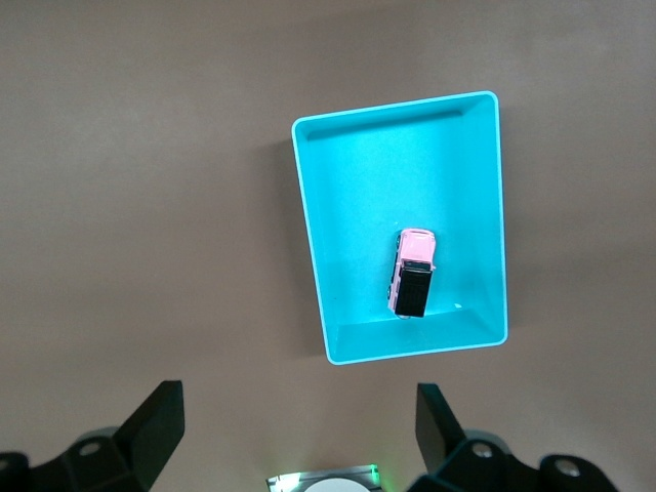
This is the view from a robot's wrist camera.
[request] depth of the turquoise bin located at (313, 226)
(in cm) Format: JSON
[reply] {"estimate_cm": 51.2}
[request] Tell me the distance from the camera to the pink jeep toy located at (412, 272). (in cm) Format: JSON
[reply] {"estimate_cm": 53.6}
[request] Estimate the camera's range to the point at (456, 161). (in cm) Format: JSON
[reply] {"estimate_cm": 56.4}
[request] Could you figure out which of the point at (597, 142) and the point at (187, 419) is farther away? Format: JSON
[reply] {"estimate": "point at (187, 419)"}
[request] need distance the turquoise bin located at (313, 226) to the pink jeep toy located at (412, 272)
(in cm) Format: JSON
[reply] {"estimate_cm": 14.8}
[request] Tell me the distance from the viewpoint to the point at (396, 245). (in cm) Format: JSON
[reply] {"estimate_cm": 58.6}
